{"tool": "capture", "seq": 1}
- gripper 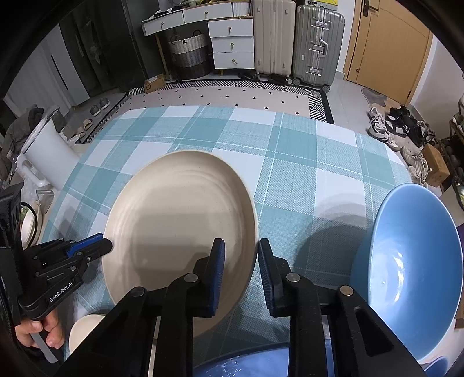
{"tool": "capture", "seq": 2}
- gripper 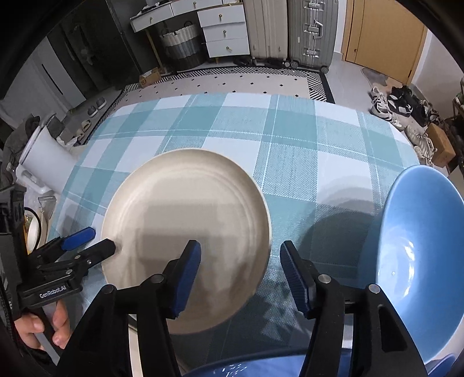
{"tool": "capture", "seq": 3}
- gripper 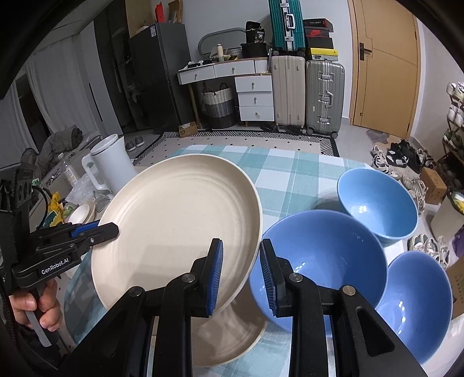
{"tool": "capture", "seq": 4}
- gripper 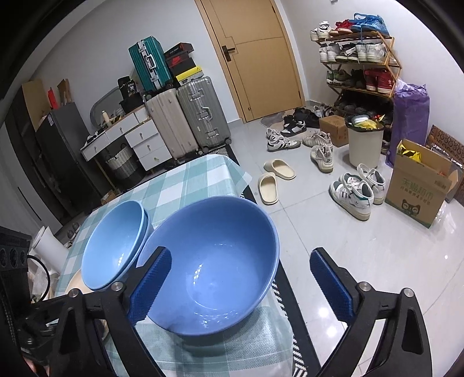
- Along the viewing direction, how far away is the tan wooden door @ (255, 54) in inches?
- 72.4 inches
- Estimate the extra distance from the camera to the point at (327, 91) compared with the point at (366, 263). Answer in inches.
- 44.4 inches
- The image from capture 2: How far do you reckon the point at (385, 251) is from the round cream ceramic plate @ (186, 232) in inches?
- 9.2 inches
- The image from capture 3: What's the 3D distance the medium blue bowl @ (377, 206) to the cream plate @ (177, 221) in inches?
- 16.5 inches
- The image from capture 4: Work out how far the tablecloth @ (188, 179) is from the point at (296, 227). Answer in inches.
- 24.3 inches
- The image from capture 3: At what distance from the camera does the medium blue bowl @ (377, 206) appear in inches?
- 13.0 inches
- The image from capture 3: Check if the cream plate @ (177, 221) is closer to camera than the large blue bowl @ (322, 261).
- yes
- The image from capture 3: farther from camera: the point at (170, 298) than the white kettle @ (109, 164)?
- no
